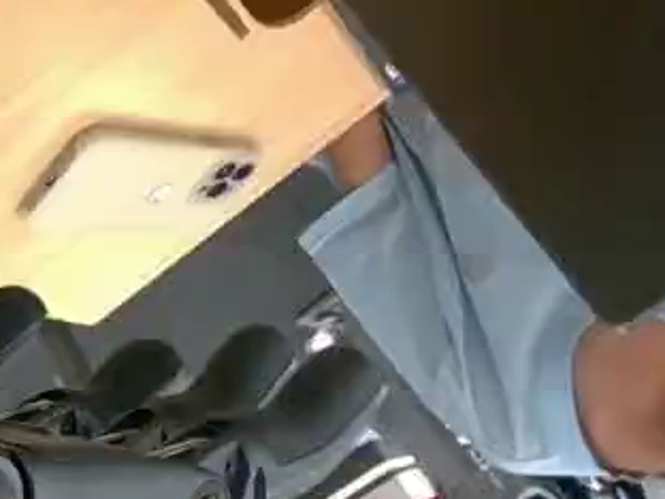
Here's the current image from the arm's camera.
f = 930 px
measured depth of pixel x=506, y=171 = 309mm.
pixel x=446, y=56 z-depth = 335mm.
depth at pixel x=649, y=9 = 312mm.
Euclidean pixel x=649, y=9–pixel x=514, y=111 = 51mm.
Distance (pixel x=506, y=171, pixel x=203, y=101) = 254mm.
